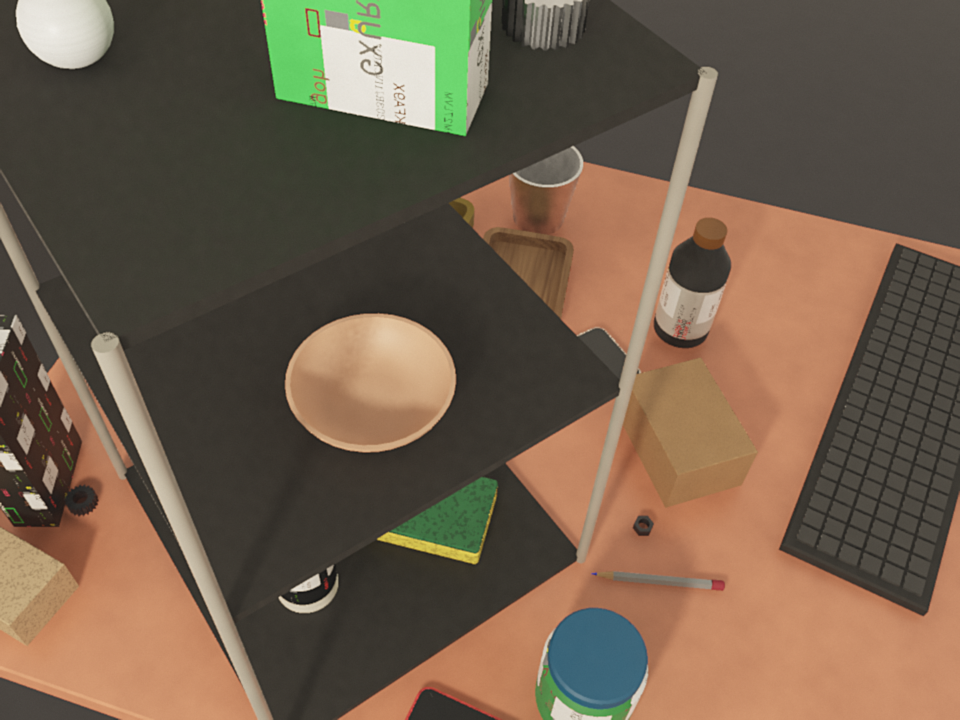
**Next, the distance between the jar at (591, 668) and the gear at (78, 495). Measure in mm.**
about 485 mm

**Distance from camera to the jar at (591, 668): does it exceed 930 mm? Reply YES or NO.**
NO

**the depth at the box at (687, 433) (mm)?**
about 876 mm

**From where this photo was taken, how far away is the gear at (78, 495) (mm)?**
about 875 mm

